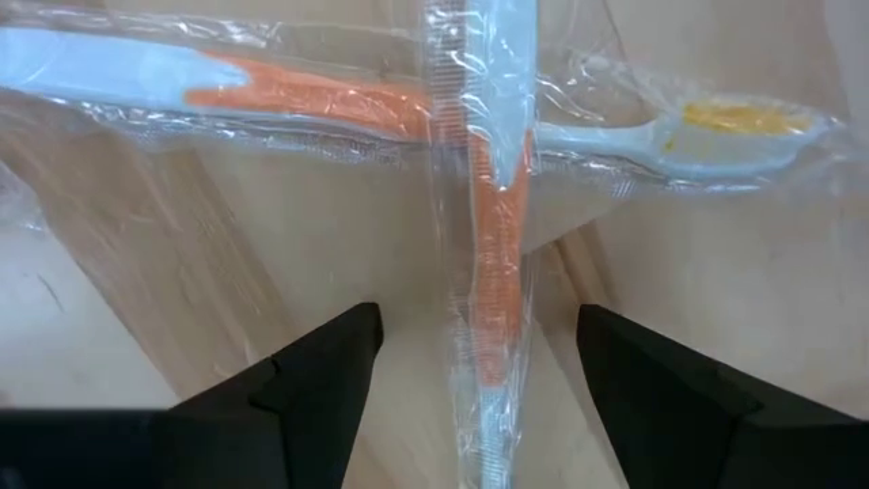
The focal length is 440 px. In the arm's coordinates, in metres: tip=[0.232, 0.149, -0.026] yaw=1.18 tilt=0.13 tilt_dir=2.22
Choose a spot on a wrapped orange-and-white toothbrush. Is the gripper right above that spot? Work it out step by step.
Wrapped orange-and-white toothbrush: at (492, 216)
Going straight down, the gripper lands at: (478, 320)
Gap right in the picture ≈ 0.000 m
Gap up in the picture ≈ 0.029 m
Picture right, in the arm's axes = (cos(yaw), sin(yaw)) = (cos(1.18), sin(1.18)) = (0.381, 0.925)
Picture up, in the arm's axes = (-sin(yaw), cos(yaw)) = (-0.925, 0.381)
Move = gap right · picture right + gap up · picture up = 0.000 · (0.381, 0.925) + 0.029 · (-0.925, 0.381) = (-0.027, 0.011) m
Target = tip + move = (0.232, 0.149) + (-0.027, 0.011) = (0.205, 0.160) m
Length of the move = √((-0.027)² + 0.011²) = 0.029 m
Lined up (within 0.02 m)? 0.029 ≥ 0.02, so no
